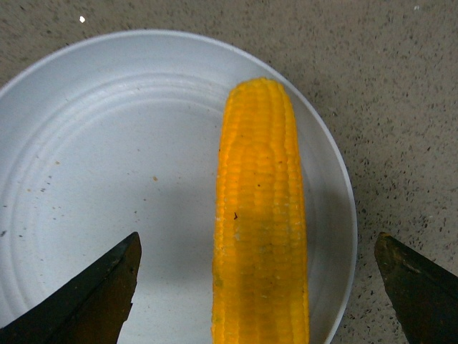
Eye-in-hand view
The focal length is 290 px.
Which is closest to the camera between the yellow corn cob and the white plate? the yellow corn cob
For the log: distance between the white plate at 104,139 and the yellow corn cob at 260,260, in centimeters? 12.1 cm
